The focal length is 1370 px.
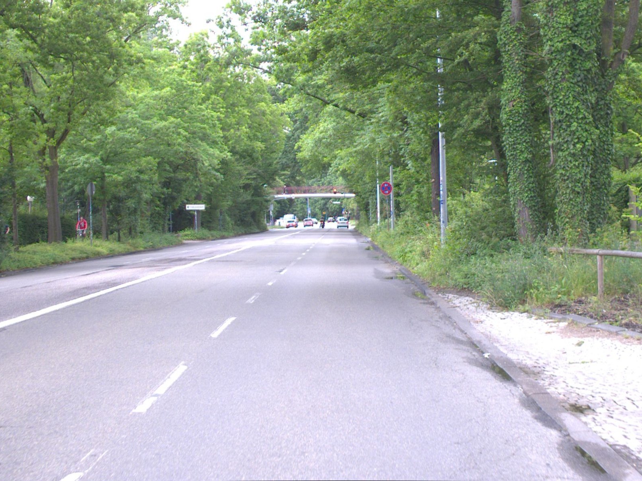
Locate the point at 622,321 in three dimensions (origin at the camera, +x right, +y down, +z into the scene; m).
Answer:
(3.52, 0.94, 16.04)

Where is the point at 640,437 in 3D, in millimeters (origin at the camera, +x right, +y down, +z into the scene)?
(2083, 1276, 8961)

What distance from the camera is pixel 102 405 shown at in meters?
10.5

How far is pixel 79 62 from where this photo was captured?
4800 centimetres

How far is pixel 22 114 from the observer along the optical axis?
48944 millimetres

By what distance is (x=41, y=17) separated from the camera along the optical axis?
45828mm

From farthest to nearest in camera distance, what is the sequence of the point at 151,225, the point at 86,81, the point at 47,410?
the point at 151,225, the point at 86,81, the point at 47,410

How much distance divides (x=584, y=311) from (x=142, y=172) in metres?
58.9

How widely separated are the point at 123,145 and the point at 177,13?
579 inches

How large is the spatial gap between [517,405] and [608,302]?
23.1ft

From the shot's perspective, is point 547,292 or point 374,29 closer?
point 547,292

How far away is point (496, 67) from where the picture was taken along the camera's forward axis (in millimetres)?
24982

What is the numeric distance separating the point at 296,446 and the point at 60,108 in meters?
47.1

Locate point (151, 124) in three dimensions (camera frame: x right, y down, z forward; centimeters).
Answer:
(-857, -583, 6944)

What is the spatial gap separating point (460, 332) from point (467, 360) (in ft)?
9.95

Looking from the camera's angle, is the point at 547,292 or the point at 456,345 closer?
the point at 456,345

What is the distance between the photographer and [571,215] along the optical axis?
2205 centimetres

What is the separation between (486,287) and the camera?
72.5 feet

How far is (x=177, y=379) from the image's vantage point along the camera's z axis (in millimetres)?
12053

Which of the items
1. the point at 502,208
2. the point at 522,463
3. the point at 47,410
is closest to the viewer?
the point at 522,463

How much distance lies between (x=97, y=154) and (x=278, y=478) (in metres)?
60.3

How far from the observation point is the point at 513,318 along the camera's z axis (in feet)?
58.1

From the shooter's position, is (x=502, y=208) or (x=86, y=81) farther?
(x=86, y=81)
